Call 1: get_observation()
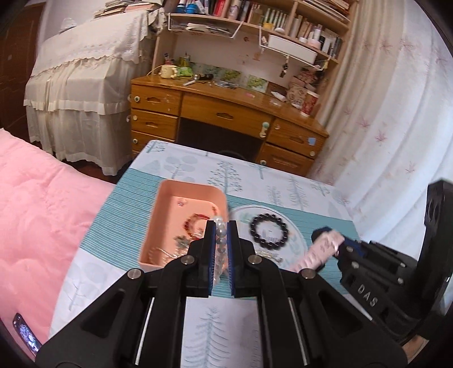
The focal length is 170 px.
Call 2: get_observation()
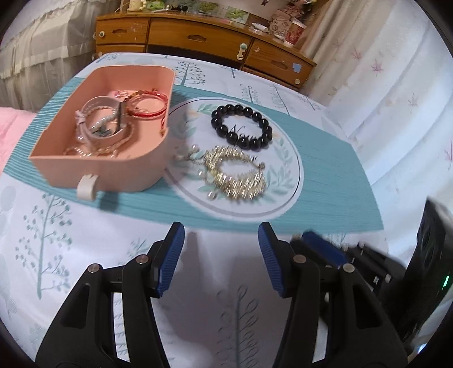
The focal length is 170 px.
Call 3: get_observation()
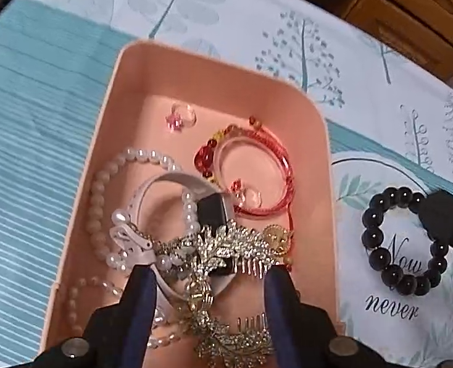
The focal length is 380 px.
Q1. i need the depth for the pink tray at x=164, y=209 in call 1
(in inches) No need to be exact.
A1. approx. 13 in

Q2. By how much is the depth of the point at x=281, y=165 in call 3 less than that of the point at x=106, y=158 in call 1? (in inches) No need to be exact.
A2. 31 in

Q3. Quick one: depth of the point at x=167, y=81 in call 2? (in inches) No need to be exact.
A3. approx. 8 in

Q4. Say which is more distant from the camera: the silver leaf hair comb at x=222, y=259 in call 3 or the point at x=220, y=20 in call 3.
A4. the point at x=220, y=20 in call 3

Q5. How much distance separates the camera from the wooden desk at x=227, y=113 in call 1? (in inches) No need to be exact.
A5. approx. 35 in

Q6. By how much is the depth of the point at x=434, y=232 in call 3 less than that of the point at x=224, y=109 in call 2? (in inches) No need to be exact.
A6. 4 in

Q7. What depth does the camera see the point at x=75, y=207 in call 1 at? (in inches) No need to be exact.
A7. approx. 15 in

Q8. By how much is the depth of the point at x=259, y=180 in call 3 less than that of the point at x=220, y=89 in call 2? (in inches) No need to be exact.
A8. 2 in

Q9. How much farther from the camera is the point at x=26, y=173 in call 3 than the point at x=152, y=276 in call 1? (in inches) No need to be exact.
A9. 5 in

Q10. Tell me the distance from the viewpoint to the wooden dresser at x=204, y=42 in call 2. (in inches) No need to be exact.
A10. approx. 25 in

